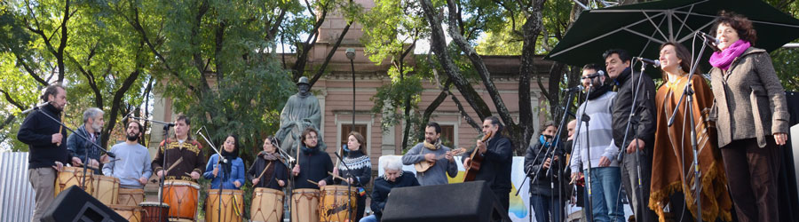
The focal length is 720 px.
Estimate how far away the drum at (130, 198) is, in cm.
883.6
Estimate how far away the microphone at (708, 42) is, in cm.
523.0
